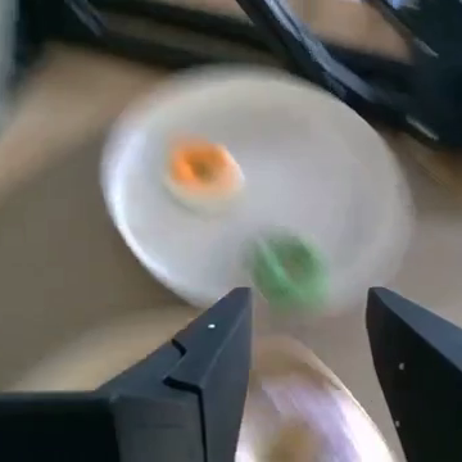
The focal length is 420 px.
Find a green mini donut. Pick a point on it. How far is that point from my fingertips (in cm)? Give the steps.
Where the fingertips would meet: pixel (317, 304), depth ~ 10.9 cm
Green mini donut: pixel (289, 265), depth ~ 25.0 cm
Forward = object depth - fingertip depth = 25.0 - 10.9 = 14.1 cm
Right of the fingertips ~ -0.3 cm
Down from the fingertips ~ 0.0 cm
Total distance = sqrt(forward**2 + right**2 + down**2) = sqrt(14.1**2 + (-0.3)**2 + 0.0**2) = 14.1 cm
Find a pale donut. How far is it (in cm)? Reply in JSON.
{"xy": [289, 411], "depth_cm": 18.6}
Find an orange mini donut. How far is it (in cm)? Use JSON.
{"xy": [203, 170], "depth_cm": 28.0}
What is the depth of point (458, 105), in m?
0.32
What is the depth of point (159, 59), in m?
0.34
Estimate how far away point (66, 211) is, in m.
0.27
